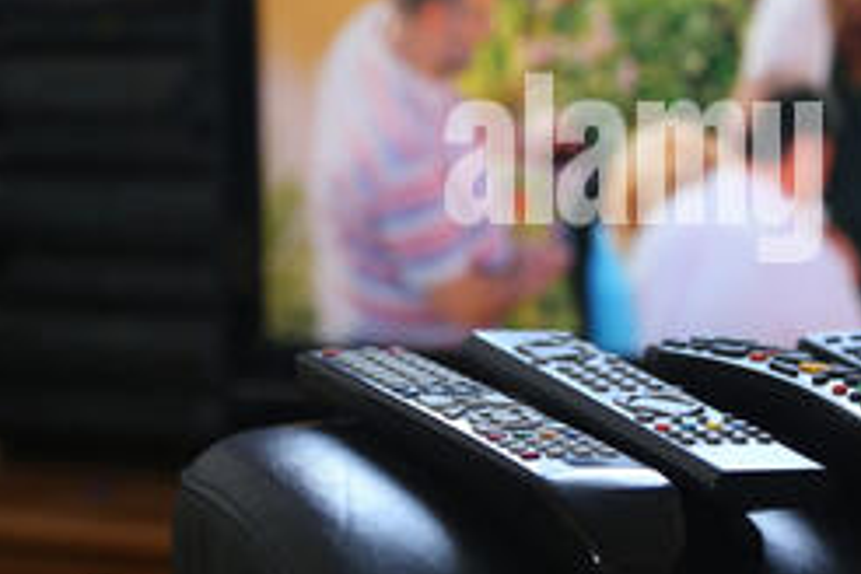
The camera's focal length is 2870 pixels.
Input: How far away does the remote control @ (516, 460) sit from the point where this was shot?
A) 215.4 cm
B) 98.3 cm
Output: B
